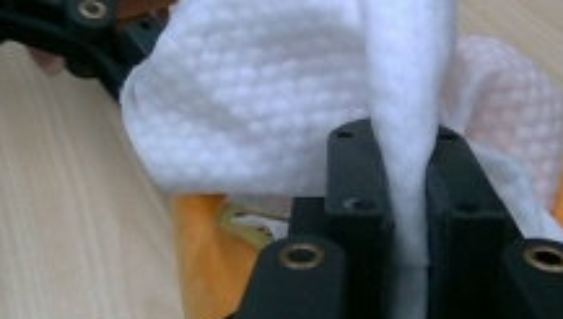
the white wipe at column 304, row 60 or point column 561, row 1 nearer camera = The white wipe at column 304, row 60.
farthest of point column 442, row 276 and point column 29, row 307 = Point column 29, row 307.
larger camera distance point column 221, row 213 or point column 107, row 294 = Point column 107, row 294.
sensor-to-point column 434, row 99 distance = 3.5 in.
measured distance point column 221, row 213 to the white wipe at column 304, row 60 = 1.7 in.
